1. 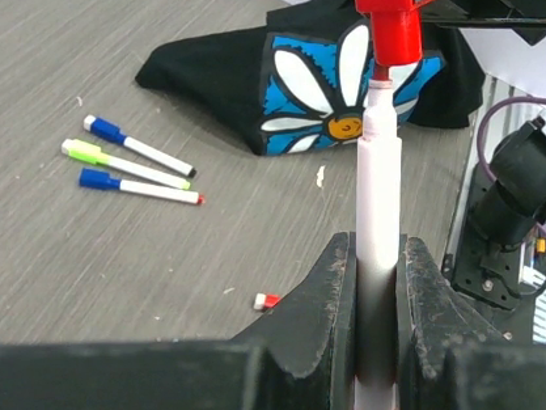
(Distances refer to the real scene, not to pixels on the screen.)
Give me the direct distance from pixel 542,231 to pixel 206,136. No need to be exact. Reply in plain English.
The distance of pixel 542,231 from pixel 206,136 is about 39 centimetres.

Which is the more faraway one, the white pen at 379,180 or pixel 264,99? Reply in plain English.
Of the white pen at 379,180 and pixel 264,99, the one with the larger depth is pixel 264,99.

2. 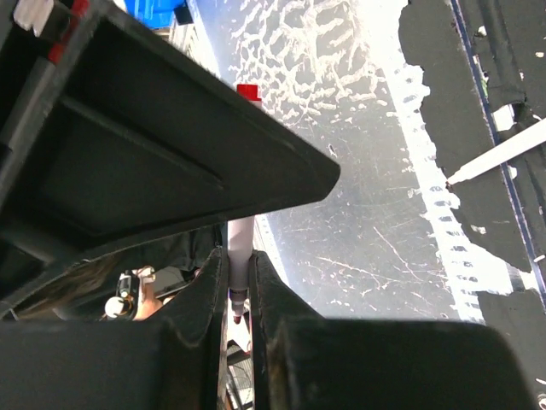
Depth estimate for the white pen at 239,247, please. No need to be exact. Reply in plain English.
Looking through the camera, the white pen at 239,247 is about 13 centimetres away.

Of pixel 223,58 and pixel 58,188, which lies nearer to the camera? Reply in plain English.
Looking at pixel 223,58 and pixel 58,188, the camera sits closer to pixel 58,188.

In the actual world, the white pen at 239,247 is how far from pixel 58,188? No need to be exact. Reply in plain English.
The straight-line distance between the white pen at 239,247 and pixel 58,188 is 6 centimetres.

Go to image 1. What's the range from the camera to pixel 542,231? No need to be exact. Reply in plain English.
Measured from the camera, pixel 542,231 is 61 centimetres away.

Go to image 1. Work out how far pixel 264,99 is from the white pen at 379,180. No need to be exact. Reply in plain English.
The distance separating pixel 264,99 and the white pen at 379,180 is roughly 46 centimetres.

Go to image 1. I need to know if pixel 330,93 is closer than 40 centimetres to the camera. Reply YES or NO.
NO

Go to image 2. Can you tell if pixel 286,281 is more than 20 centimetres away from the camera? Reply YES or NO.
YES

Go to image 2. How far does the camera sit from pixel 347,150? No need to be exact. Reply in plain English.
From where the picture was taken, pixel 347,150 is about 34 centimetres away.

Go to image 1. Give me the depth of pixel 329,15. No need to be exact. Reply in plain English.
Pixel 329,15 lies at roughly 55 centimetres from the camera.

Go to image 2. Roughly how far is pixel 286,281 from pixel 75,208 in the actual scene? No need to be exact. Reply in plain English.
Pixel 75,208 lies at a distance from pixel 286,281 of about 52 centimetres.

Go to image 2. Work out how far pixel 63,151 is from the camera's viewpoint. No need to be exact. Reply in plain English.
The distance between the lens and pixel 63,151 is 9 centimetres.

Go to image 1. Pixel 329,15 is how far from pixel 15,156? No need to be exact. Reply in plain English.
Measured point to point, pixel 15,156 and pixel 329,15 are 31 centimetres apart.

